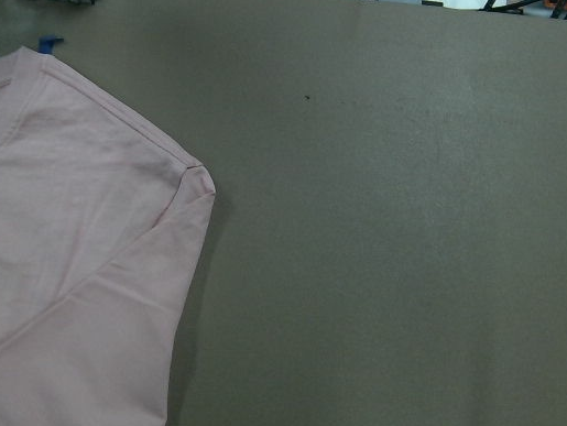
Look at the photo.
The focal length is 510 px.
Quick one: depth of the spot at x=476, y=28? 337 millimeters.
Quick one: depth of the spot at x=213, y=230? 308 millimeters.
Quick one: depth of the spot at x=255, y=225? 309 millimeters.
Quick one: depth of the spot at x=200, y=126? 327 millimeters.
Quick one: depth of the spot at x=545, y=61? 329 millimeters.
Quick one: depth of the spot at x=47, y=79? 338 millimeters.
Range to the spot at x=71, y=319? 297 millimeters.
